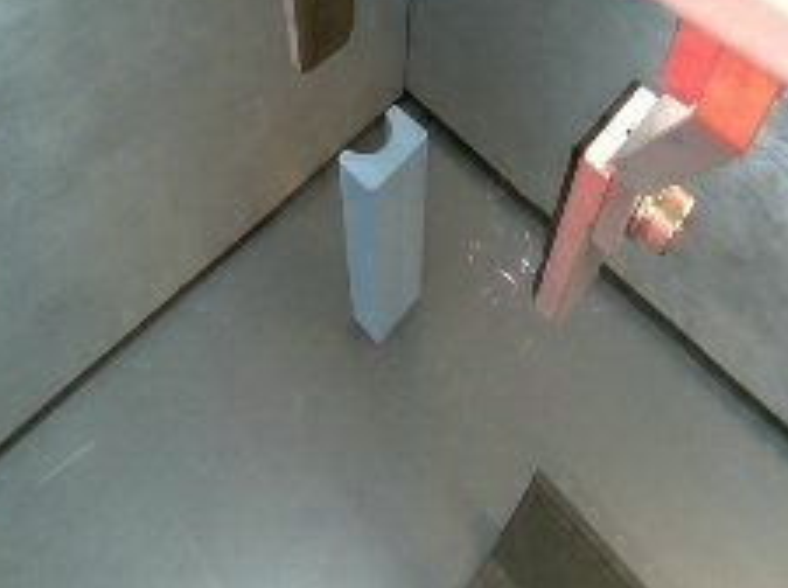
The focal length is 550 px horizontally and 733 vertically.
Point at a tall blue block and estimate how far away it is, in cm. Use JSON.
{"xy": [383, 190], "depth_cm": 25.1}
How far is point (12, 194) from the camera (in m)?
0.287
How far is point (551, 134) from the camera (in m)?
0.353
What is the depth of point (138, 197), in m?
0.319
